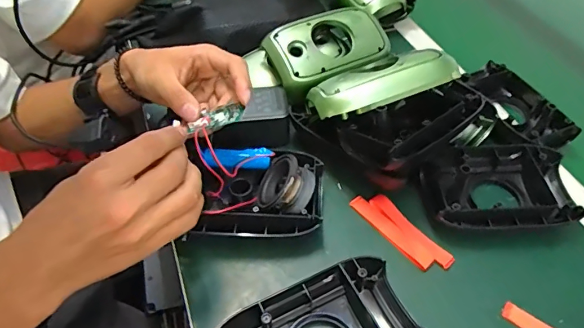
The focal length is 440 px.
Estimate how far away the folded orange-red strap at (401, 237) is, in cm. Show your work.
Opposite edges: (361, 196), (443, 269)
Physical size ≈ 11.0 cm
Size in pixels = √((443 − 361)² + (269 − 196)²) = 110 px
Depth = focal length × physical size ÷ size in pixels = 440 × 11.0 ÷ 110 = 44.0 cm
